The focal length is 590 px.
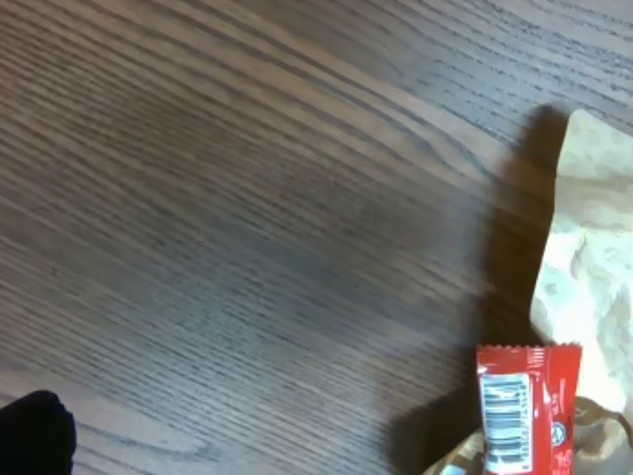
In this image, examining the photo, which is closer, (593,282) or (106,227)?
(593,282)

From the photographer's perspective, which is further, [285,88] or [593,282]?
[285,88]

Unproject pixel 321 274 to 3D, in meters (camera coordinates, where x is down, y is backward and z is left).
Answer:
(0.014, -0.228, -0.003)

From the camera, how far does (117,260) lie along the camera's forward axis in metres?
0.23

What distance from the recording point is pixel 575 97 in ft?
0.67

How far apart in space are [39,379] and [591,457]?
0.686 feet

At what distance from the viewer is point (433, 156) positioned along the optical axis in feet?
0.70

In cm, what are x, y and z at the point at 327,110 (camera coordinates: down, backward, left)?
(-4.5, -21.1, -0.4)

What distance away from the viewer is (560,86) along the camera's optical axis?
0.20 metres

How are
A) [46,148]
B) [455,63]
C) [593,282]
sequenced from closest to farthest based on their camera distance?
[593,282]
[455,63]
[46,148]

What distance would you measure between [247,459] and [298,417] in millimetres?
29

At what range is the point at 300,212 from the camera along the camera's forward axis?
22.2 cm

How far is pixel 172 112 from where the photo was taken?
21.6 cm

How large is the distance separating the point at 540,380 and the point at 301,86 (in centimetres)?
12.8

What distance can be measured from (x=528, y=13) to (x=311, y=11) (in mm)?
76

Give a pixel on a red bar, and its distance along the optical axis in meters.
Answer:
[528, 443], 0.187 meters

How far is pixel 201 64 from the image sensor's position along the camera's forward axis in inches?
8.32

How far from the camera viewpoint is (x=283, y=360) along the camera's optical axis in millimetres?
238
